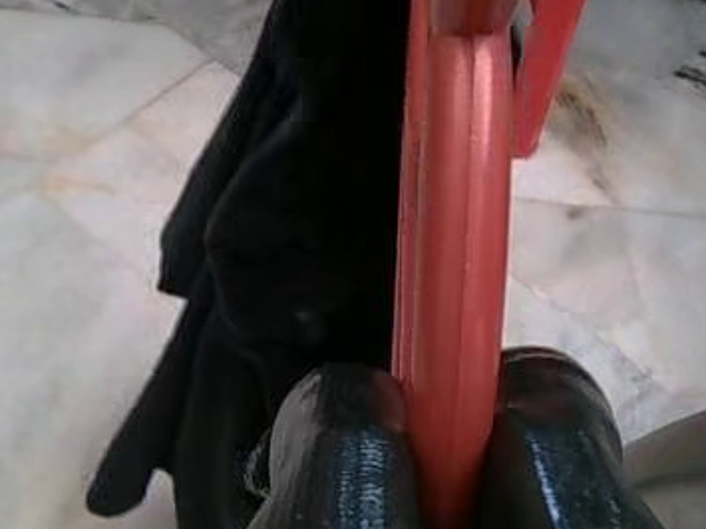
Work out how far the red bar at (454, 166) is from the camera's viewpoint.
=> 8.0 centimetres
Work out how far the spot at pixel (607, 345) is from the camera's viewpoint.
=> 96.9 centimetres
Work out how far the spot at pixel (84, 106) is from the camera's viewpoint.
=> 101.6 centimetres
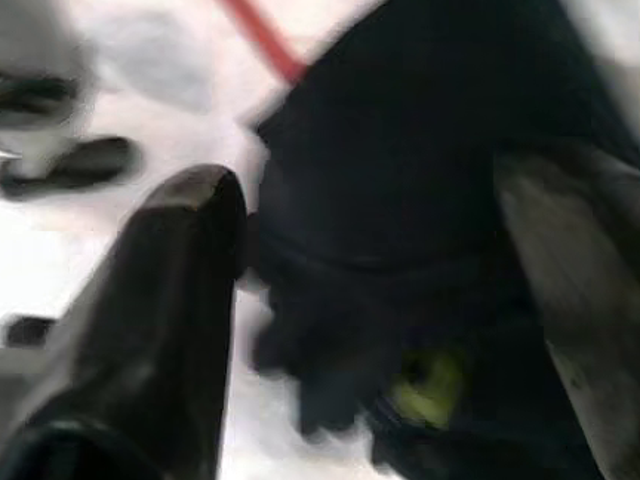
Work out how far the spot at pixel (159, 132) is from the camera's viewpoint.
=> 80.9 centimetres
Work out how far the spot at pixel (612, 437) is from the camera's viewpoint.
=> 7.3 centimetres
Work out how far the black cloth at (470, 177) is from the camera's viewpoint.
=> 10.1 centimetres
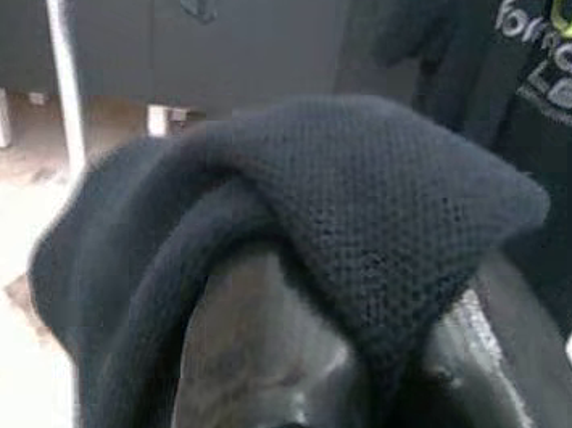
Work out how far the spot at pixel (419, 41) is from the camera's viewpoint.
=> 83.8 centimetres
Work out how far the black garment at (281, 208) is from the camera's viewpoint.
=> 6.4 centimetres
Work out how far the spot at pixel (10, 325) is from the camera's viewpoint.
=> 108.5 centimetres
